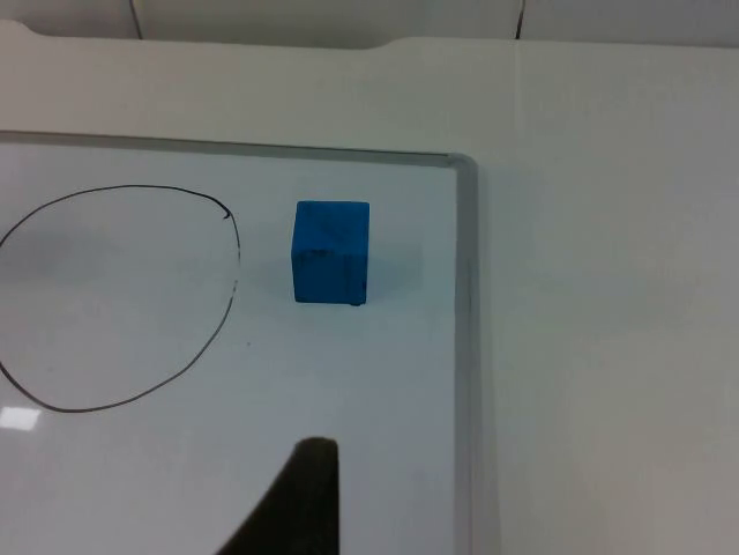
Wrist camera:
Query: Quick one: depth of the surface at x=691, y=421, in cm? Reply in plain English.
Result: Along the camera's viewing axis, the surface at x=691, y=421 is 42.4 centimeters out.
Query: Range to the surface at x=432, y=179, in cm? Reply in plain English.
Result: The distance from the camera to the surface at x=432, y=179 is 56.9 centimeters.
Query: Of the two, the surface at x=721, y=249 and the surface at x=80, y=503, which one is farther back? Reply in plain English.
Result: Of the surface at x=721, y=249 and the surface at x=80, y=503, the one with the larger depth is the surface at x=721, y=249.
